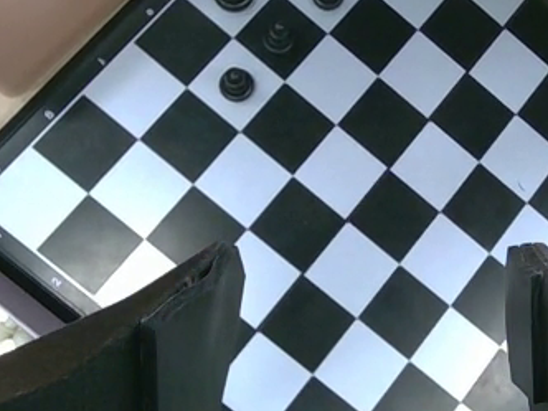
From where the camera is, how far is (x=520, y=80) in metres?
0.338

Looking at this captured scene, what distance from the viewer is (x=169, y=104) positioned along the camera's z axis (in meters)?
0.334

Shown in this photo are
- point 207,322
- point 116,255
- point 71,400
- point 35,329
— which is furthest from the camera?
point 116,255

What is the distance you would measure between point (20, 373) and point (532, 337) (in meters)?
0.081

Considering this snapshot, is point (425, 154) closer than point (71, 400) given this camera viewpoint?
No

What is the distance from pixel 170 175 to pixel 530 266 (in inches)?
8.91

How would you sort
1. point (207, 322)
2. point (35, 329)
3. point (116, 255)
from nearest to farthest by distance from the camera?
1. point (207, 322)
2. point (35, 329)
3. point (116, 255)

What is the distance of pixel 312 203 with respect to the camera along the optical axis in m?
0.333

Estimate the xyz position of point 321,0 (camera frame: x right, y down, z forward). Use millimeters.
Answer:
(22, -97, 333)

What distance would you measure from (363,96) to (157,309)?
0.244m

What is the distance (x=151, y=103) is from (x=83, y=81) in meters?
0.030

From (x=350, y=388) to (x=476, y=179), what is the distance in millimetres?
114

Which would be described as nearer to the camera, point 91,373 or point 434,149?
point 91,373

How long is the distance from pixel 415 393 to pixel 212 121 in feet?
0.512

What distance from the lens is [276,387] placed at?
0.329 m

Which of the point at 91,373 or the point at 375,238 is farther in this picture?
the point at 375,238

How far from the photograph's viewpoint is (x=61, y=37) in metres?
0.333

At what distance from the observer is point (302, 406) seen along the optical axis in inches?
12.97

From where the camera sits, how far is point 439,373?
13.00 inches

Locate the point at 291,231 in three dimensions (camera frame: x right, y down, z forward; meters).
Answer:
(0.009, 0.012, 0.332)

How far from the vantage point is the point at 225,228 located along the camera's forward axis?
0.332 metres

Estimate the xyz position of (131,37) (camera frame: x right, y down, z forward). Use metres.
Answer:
(-0.063, -0.077, 0.335)

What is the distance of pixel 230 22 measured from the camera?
1.103 feet
